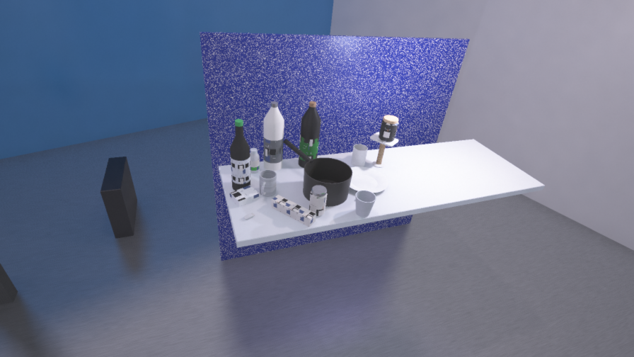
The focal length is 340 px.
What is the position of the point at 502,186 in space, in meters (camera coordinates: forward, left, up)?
(1.613, -0.894, -0.039)

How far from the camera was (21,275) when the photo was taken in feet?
6.665

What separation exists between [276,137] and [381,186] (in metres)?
0.514

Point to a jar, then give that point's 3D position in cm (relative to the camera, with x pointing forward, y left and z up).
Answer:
(388, 128), at (152.3, -32.6, 22.7)

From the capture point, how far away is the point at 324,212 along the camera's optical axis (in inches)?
51.63

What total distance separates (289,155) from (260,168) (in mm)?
464

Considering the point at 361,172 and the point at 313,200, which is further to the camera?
the point at 361,172

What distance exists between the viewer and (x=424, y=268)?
7.840ft

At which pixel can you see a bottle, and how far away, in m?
[254, 161], 1.471 m

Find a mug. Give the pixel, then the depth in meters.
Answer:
[267,184], 1.340 meters

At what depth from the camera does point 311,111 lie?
1449mm

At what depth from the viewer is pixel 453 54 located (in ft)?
6.600

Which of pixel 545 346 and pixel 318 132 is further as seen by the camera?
pixel 545 346

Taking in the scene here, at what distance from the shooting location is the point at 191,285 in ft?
6.842

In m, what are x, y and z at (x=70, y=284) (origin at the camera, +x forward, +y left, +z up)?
(2.014, 1.483, -0.636)

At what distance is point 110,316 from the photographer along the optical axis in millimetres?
1867

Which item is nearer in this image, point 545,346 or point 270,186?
point 270,186

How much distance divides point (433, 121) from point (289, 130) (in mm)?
1006

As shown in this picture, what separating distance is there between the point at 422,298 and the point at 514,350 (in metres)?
0.556

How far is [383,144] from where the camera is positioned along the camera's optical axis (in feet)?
5.118
